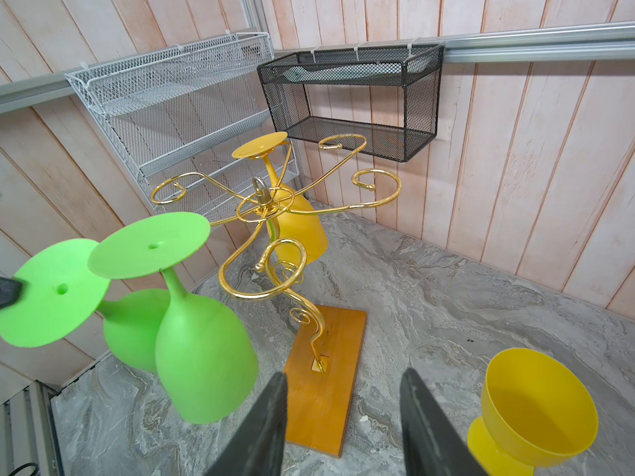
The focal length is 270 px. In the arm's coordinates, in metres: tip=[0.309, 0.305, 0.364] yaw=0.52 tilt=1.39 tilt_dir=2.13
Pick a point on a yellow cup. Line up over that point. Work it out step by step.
Yellow cup: at (541, 404)
Where the gripper would land: below the picture
Error right in the picture: about 0.173 m
Error up in the picture: about 0.081 m
Picture right, in the arm's axes = (cos(yaw), sin(yaw)) = (cos(0.52), sin(0.52)) = (0.868, 0.497)
Picture up, in the arm's axes = (-sin(yaw), cos(yaw)) = (-0.497, 0.868)
Move = error right * picture right + error up * picture up = 0.173 * (0.868, 0.497) + 0.081 * (-0.497, 0.868) = (0.110, 0.156) m
Goal = tip + move = (0.309, 0.305) + (0.110, 0.156) = (0.419, 0.461) m
Length of the move = sqrt(0.110^2 + 0.156^2) = 0.191 m
Lined up before moving (within 0.02 m)? 0.191 >= 0.02, so no
